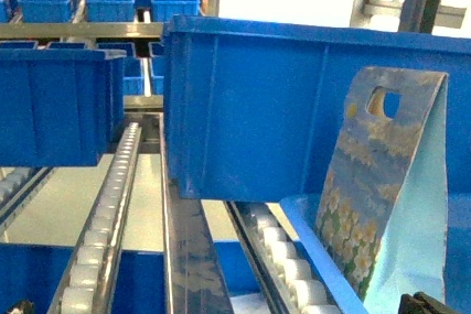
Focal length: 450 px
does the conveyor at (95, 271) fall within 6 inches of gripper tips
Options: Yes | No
No
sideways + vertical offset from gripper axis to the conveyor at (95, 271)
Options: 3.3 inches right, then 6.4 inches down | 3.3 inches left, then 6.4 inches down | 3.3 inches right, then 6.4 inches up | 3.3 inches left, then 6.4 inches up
3.3 inches left, then 6.4 inches down
